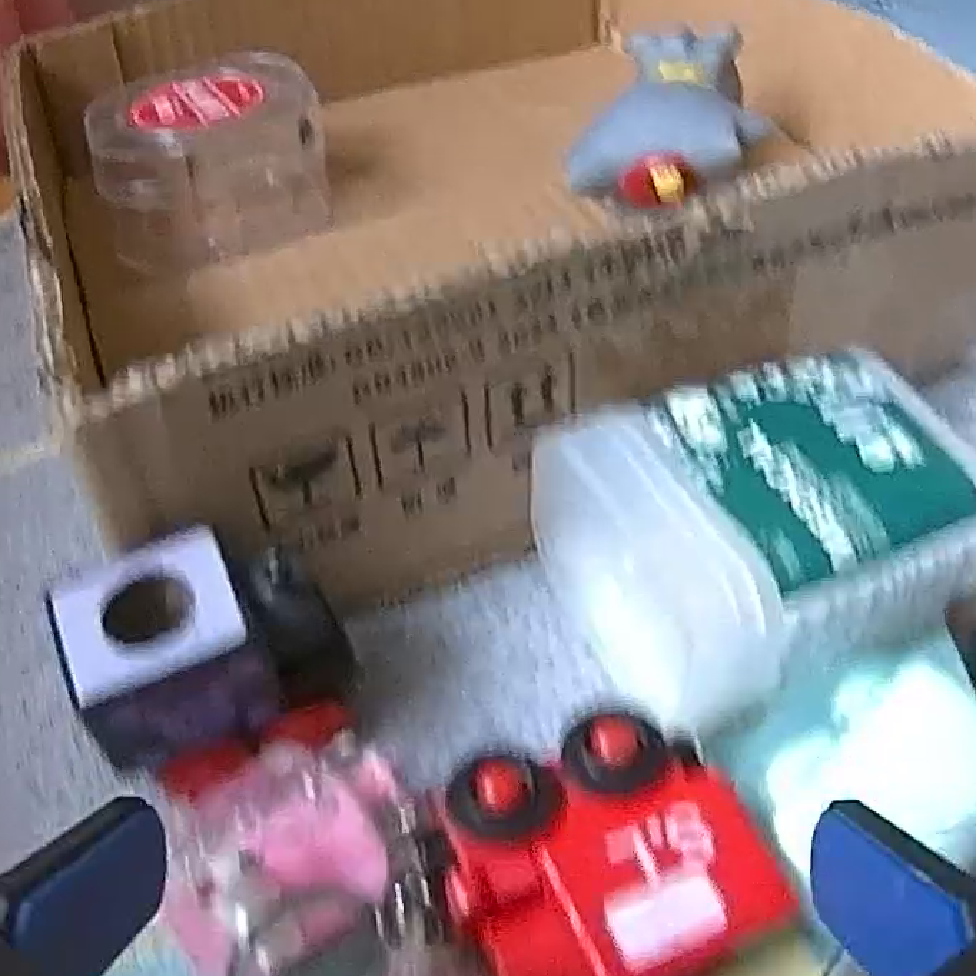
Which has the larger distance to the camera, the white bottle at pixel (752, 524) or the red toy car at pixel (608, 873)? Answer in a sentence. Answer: Between the white bottle at pixel (752, 524) and the red toy car at pixel (608, 873), the more distant from the lens is the white bottle.
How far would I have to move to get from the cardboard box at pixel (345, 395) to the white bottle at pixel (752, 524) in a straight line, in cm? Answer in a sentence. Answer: Measured point to point, the cardboard box at pixel (345, 395) and the white bottle at pixel (752, 524) are 7.8 centimeters apart.
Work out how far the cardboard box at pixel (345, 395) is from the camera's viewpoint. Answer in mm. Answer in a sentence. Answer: The cardboard box at pixel (345, 395) has a depth from the camera of 190 millimeters.
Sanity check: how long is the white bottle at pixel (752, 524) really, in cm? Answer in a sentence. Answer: The real-world length of the white bottle at pixel (752, 524) comes to approximately 9.0 centimeters.
